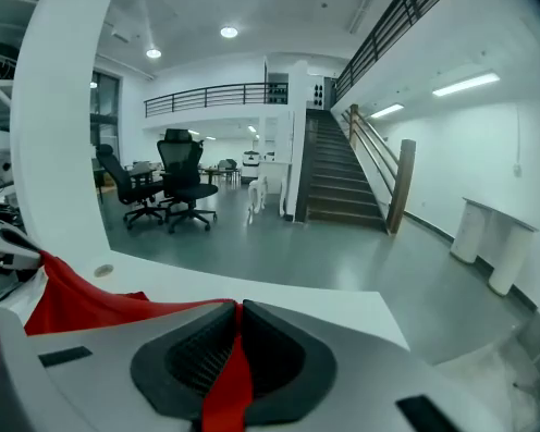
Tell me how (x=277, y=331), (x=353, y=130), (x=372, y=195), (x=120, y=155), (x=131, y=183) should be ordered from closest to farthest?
(x=277, y=331), (x=131, y=183), (x=372, y=195), (x=353, y=130), (x=120, y=155)

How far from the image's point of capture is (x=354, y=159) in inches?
126.49

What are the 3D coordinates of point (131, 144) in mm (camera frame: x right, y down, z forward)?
(-4997, -2760, 4453)

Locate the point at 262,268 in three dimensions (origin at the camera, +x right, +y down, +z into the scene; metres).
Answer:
(-0.048, 0.400, 1.221)

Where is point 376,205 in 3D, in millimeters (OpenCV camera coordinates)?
(1672, -175, 2425)

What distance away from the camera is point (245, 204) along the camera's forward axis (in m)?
2.832

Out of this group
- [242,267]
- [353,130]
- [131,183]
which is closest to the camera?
[242,267]

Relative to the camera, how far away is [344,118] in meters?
3.971

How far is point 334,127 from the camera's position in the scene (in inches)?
164.01

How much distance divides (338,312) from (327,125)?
497.8 centimetres

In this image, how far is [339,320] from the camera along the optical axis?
286 mm

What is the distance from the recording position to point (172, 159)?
162.1 cm

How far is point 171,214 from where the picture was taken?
1.814 metres

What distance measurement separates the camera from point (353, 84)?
3.399 m

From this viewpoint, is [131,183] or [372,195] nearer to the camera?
[131,183]

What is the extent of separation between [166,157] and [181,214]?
0.709m

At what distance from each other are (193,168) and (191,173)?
8.4 cm

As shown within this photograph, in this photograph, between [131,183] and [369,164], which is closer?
[131,183]

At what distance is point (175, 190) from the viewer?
1.459m

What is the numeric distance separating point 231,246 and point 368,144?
138.24 inches

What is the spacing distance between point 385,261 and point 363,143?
2.676m

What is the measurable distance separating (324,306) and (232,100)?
20.901ft
